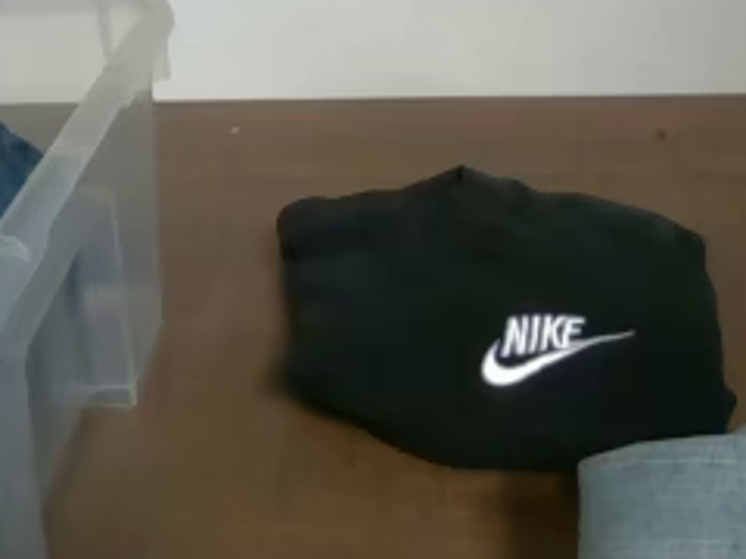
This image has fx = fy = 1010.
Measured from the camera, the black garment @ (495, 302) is 36.6 cm away.
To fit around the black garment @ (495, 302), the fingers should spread 15.3 cm.
